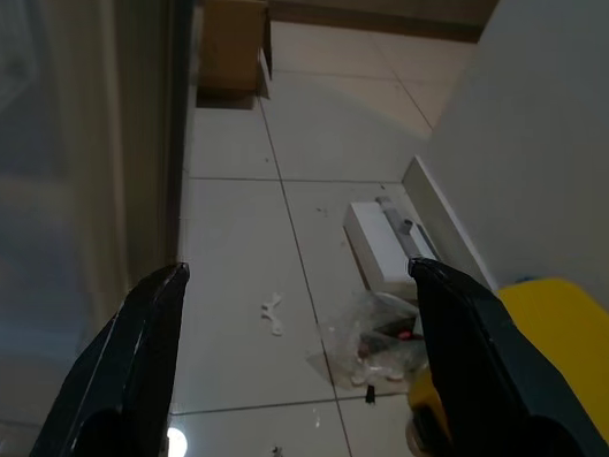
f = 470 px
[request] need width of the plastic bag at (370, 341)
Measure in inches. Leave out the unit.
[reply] 7.4
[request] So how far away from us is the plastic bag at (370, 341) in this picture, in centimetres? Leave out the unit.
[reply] 97.0
